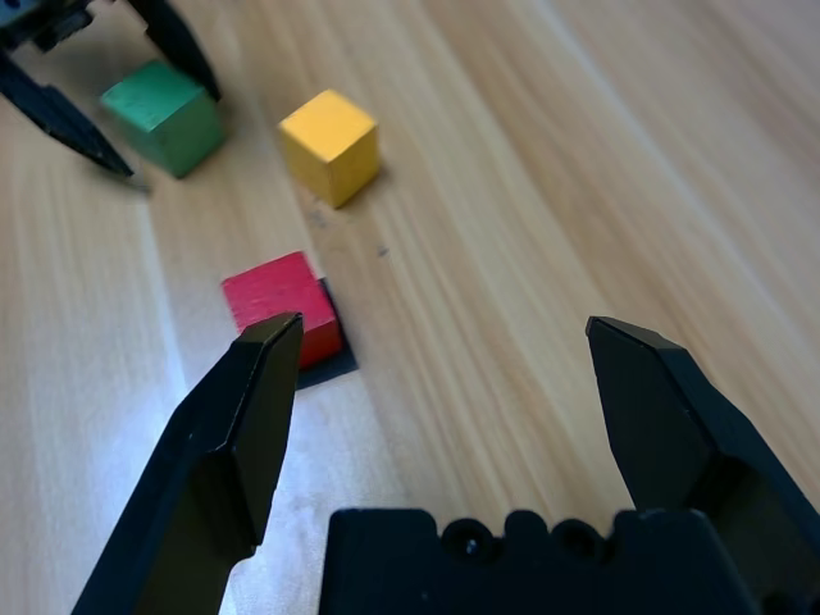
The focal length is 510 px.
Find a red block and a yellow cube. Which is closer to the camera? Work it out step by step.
Red block: pixel (283, 285), depth ≈ 22.8 cm
Yellow cube: pixel (328, 137), depth ≈ 27.0 cm
Compare the depths: 22.8 < 27.0
Closer to the camera: red block
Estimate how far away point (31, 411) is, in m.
0.234
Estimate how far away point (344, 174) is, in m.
0.282
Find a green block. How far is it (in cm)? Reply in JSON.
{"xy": [163, 109], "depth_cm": 27.4}
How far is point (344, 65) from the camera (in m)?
0.356
